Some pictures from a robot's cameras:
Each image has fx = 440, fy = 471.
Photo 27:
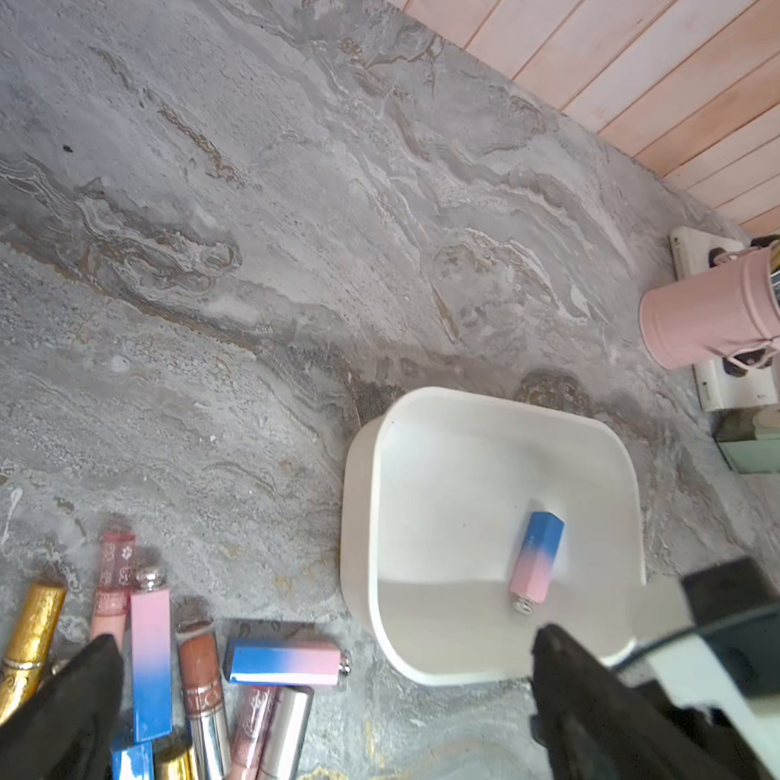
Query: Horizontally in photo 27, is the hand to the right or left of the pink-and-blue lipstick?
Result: Left
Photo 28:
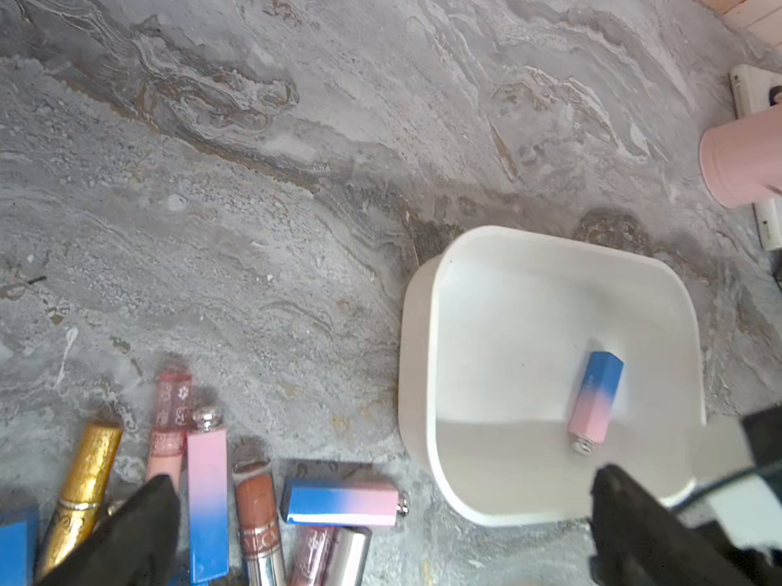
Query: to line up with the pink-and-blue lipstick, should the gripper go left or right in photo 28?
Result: Right
